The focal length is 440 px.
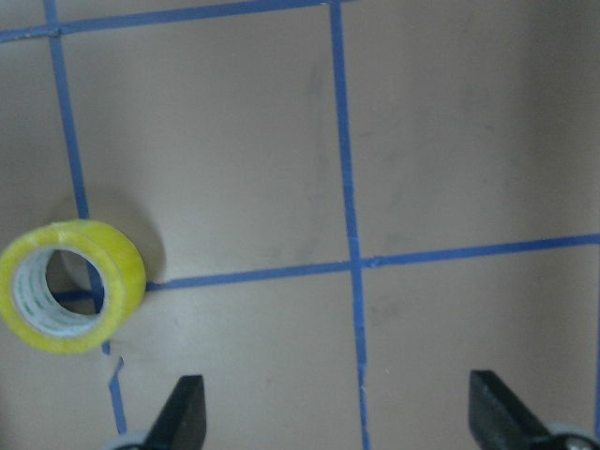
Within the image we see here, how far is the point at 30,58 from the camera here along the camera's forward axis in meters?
0.38

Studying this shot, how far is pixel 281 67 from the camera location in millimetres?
380

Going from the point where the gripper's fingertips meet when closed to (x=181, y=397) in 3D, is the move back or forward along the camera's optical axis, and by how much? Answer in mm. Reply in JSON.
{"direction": "back", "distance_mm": 32}

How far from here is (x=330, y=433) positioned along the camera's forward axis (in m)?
0.44

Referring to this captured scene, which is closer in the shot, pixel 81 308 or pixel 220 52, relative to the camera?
pixel 220 52

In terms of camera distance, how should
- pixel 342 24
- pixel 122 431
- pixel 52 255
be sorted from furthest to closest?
pixel 122 431 → pixel 52 255 → pixel 342 24

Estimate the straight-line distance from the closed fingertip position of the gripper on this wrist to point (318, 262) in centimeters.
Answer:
25.2

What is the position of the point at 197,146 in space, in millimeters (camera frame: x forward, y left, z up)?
(391, 94, 70)

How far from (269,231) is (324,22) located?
0.620ft

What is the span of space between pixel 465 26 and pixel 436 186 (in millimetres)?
139

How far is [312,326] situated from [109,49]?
1.016ft

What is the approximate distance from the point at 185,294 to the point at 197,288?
1.4 cm

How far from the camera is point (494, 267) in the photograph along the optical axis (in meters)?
0.41

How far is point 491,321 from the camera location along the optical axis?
0.42 metres

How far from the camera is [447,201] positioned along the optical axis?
40.2cm

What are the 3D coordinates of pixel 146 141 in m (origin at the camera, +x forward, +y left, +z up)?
(0.389, 0.139, 0.075)

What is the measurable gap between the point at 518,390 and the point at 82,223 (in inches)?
17.57

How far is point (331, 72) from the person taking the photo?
38.1cm

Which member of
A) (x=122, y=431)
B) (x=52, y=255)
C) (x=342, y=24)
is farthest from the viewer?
(x=122, y=431)

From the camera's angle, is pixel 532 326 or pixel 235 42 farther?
pixel 532 326

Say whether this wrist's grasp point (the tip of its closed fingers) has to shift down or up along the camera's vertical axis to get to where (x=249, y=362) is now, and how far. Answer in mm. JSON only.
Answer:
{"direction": "down", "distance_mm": 77}

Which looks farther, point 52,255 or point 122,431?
point 122,431

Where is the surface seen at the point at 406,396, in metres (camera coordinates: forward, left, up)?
(0.436, -0.104, -0.171)

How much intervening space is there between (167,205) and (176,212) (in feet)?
0.03

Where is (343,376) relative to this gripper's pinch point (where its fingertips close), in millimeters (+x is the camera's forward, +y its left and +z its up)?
(271, -29, -92)

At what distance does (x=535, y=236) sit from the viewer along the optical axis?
1.343 feet

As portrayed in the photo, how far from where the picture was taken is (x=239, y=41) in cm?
37.5
